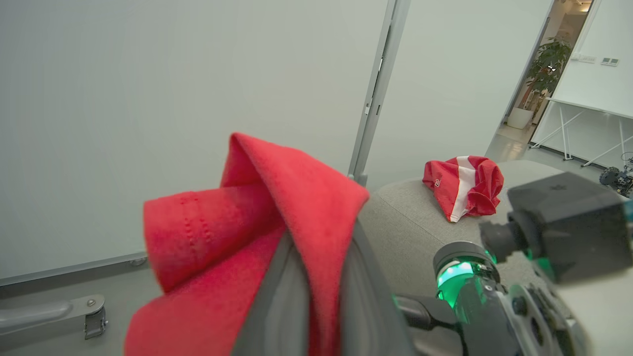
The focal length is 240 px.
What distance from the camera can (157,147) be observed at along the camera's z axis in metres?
0.525

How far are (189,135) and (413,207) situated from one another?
533 millimetres

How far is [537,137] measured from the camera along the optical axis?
3447mm

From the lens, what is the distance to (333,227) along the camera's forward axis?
0.243ft

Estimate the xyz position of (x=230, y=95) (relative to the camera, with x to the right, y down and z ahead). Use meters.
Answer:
(-0.205, -0.173, 0.558)

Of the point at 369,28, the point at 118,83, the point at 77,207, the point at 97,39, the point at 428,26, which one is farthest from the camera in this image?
the point at 428,26

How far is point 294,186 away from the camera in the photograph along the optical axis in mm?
79

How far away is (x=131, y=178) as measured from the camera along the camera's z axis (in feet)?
1.722

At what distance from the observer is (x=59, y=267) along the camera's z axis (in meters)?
0.518

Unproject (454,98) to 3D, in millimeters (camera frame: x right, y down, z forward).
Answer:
(577, -307, 1024)

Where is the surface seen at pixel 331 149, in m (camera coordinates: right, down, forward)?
(0.043, -0.069, 0.794)

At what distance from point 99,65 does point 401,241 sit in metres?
0.668

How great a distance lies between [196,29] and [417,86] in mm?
730

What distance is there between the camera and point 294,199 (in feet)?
0.247

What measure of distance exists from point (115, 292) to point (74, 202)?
10.08 inches

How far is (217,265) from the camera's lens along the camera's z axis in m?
0.085

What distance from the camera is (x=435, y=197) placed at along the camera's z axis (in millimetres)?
528

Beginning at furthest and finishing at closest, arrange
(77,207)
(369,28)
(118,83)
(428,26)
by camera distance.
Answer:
(428,26)
(369,28)
(77,207)
(118,83)

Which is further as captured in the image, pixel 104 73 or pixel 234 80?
pixel 234 80

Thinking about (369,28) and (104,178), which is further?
(369,28)

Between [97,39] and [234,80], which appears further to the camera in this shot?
[234,80]

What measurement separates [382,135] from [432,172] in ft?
1.169

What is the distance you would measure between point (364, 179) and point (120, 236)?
0.760 m
